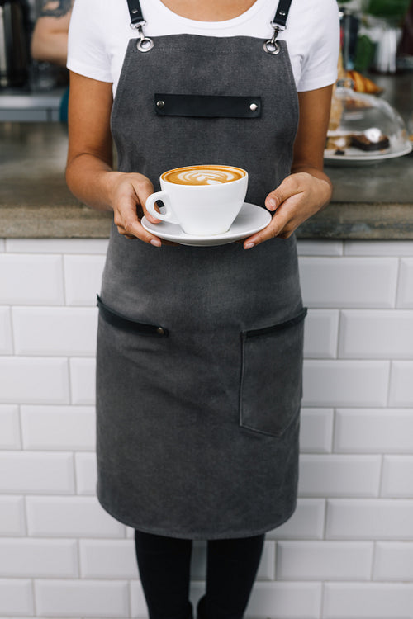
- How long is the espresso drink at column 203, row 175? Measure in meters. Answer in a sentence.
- Measured along its longest side, the espresso drink at column 203, row 175 is about 0.11 m.
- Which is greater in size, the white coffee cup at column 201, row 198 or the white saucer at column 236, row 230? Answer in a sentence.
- For the white coffee cup at column 201, row 198 versus the white saucer at column 236, row 230, the larger object is the white saucer.
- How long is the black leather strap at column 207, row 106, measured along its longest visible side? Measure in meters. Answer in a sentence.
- The maximum extent of the black leather strap at column 207, row 106 is roughly 0.14 m.
